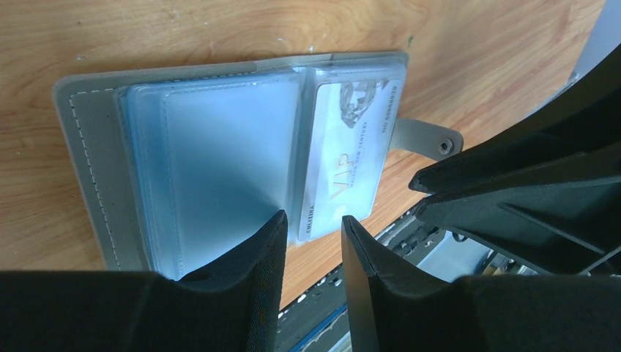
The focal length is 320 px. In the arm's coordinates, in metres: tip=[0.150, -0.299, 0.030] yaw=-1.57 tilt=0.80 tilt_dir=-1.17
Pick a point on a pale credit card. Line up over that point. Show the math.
Pale credit card: at (357, 105)
Spot straight below the gripper: (299, 207)
Gap right in the image ≈ 0.033 m
Gap up in the image ≈ 0.045 m
Image right, in the arm's axes = (cos(yaw), sin(yaw)) = (cos(-1.57), sin(-1.57)) = (0.001, -1.000)
Image up, in the arm's axes = (-sin(yaw), cos(yaw)) = (1.000, 0.001)
Move = gap right × image right + gap up × image up = 0.033 × (0.001, -1.000) + 0.045 × (1.000, 0.001) = (0.045, -0.033) m
New position = tip + move = (0.150, -0.299) + (0.045, -0.033) = (0.195, -0.332) m
Distance to move = √(0.045² + (-0.033)²) = 0.056 m
Already lined up (within 0.02 m)? 0.056 ≥ 0.02, so no
